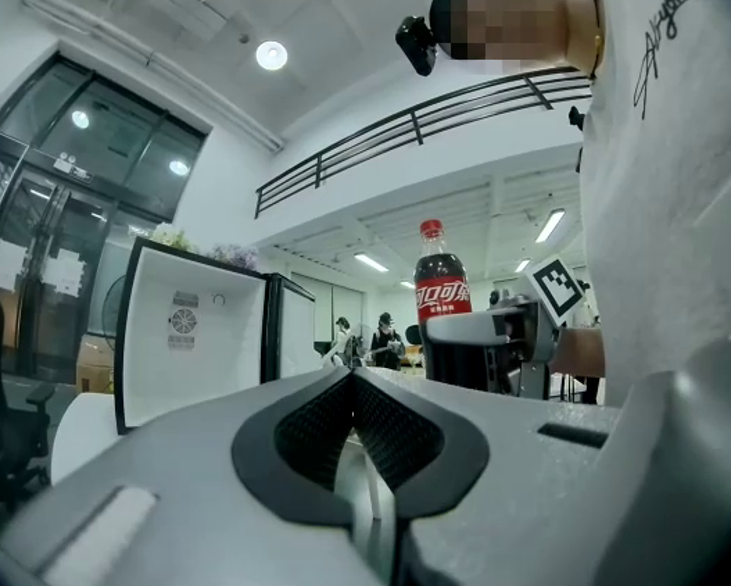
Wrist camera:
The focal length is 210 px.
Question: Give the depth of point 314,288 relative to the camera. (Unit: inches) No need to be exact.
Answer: around 201 inches

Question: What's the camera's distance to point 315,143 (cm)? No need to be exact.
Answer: around 299 centimetres

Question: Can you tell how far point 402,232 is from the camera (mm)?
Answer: around 3297 millimetres

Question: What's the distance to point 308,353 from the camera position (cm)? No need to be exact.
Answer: around 89 centimetres

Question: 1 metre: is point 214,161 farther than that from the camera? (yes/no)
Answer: yes

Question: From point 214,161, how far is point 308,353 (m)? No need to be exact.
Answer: around 3.87 metres

